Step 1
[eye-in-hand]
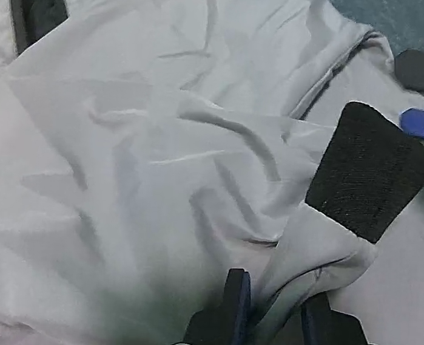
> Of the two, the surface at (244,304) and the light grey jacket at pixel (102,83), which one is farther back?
light grey jacket at pixel (102,83)
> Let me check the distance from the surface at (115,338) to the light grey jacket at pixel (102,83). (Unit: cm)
13.3
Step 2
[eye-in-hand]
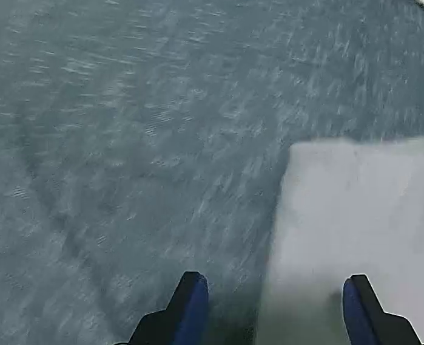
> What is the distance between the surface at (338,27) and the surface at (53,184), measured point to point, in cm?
23.9
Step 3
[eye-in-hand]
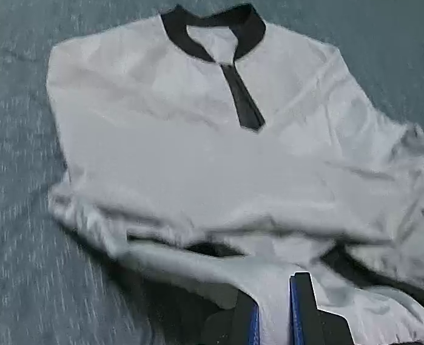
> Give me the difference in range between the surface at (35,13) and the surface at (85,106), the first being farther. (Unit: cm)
11.3
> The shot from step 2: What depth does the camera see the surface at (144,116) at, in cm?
21.6
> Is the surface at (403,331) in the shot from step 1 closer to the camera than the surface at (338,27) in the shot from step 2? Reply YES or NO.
YES.
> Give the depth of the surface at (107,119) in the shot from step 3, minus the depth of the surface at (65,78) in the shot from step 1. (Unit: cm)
21.0
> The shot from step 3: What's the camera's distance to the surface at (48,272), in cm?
32.2
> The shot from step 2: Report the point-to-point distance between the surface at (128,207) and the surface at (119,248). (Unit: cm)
2.2
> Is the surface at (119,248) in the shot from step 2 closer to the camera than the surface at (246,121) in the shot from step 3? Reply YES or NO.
YES.
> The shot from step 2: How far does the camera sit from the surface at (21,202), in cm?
18.2
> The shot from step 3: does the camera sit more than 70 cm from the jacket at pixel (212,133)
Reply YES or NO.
NO.
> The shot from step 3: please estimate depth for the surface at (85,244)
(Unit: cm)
34.7
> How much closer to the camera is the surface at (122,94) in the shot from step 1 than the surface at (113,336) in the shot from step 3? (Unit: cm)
10.3
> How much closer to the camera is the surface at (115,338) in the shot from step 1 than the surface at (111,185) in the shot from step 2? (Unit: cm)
6.0
